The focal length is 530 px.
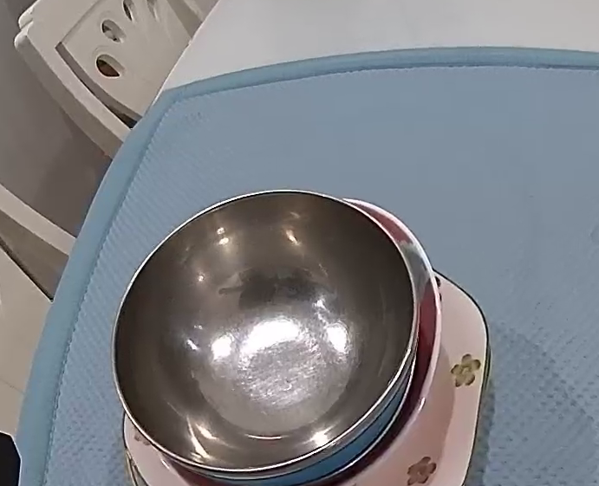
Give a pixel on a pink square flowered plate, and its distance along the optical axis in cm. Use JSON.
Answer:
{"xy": [448, 438], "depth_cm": 21.9}

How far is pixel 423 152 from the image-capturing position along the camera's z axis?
0.401m

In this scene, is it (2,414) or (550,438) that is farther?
(2,414)

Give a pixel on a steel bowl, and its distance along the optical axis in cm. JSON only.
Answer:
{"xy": [266, 330], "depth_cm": 21.4}

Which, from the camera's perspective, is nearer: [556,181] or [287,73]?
[556,181]

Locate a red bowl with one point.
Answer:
(426, 352)

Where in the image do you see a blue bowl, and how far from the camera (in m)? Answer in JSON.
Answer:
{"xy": [327, 460], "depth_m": 0.159}

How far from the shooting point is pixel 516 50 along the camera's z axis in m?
0.475

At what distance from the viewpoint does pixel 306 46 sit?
0.572 m

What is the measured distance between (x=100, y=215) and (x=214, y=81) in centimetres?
18.5

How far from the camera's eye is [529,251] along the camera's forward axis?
1.053ft

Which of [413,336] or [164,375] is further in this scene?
[164,375]

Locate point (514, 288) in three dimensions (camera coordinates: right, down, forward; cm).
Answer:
(13.0, 2.6, 30.6)

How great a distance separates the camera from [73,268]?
0.416 meters

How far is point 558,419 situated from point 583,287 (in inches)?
3.63

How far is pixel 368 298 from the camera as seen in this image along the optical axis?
0.635 ft

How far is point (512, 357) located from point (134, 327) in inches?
7.98

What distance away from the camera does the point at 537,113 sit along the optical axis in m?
0.408

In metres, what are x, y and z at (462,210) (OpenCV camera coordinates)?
(0.110, -0.024, 0.355)

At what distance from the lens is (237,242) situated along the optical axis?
0.216 meters

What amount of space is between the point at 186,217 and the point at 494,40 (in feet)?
1.158
